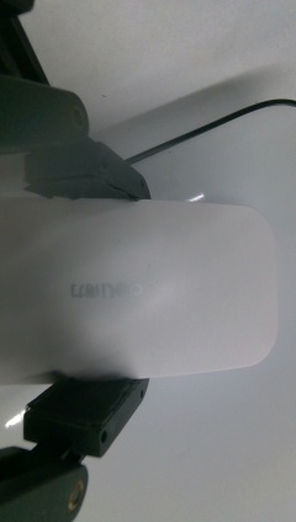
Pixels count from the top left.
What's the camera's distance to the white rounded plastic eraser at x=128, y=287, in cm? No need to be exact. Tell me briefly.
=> About 8 centimeters.
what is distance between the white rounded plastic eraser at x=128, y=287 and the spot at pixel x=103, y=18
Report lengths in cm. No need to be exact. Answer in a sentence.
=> I get 10 centimeters.
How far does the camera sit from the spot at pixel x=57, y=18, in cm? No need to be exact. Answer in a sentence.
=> Its depth is about 10 centimeters.
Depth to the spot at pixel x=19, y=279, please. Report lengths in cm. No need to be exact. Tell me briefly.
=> Somewhere near 8 centimeters.
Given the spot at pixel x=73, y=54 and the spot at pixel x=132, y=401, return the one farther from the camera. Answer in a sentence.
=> The spot at pixel x=73, y=54 is deeper.
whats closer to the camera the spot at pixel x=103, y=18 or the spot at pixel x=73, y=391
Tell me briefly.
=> Looks like the spot at pixel x=73, y=391.
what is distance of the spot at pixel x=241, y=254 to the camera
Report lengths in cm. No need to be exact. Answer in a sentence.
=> That's 9 centimeters.
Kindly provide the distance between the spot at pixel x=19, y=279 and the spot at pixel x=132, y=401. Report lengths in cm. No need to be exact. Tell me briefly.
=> approx 5 centimeters
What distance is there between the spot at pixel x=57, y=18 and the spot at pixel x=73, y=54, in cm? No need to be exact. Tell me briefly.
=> Around 1 centimeter, point to point.
